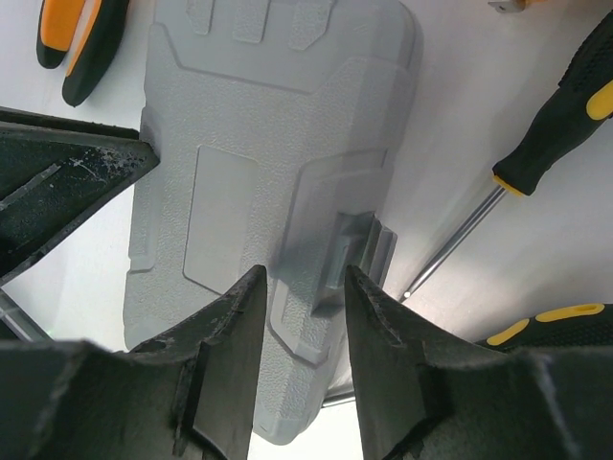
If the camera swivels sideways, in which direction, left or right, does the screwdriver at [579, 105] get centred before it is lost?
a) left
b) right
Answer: b
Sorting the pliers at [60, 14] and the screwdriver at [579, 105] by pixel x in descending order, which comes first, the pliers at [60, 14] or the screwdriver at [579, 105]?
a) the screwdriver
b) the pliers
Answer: a
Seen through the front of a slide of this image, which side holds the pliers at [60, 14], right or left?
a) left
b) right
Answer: a
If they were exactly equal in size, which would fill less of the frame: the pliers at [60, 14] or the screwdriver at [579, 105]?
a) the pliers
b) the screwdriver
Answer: a
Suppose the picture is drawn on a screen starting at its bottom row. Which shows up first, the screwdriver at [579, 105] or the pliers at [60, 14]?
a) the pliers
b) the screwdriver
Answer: b
